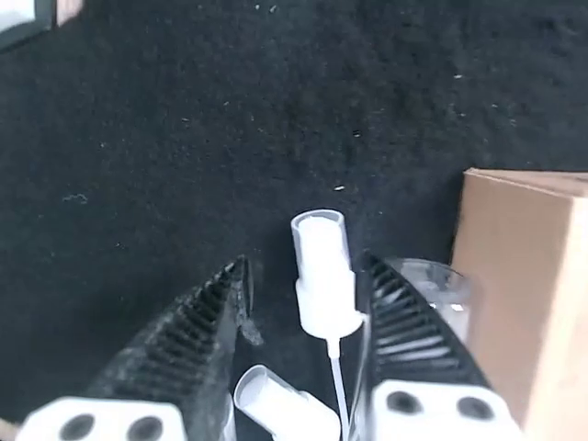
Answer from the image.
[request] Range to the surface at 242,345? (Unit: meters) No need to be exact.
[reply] Maybe 0.17 meters.
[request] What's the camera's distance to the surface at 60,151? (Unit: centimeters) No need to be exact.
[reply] I'd estimate 14 centimeters.
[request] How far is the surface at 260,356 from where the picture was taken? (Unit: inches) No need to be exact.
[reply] It's 7 inches away.
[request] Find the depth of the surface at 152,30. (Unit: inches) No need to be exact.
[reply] That's 5 inches.
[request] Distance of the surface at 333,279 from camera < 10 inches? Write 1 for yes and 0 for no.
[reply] 1
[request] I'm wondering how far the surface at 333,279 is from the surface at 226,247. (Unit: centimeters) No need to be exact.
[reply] ~4 centimeters
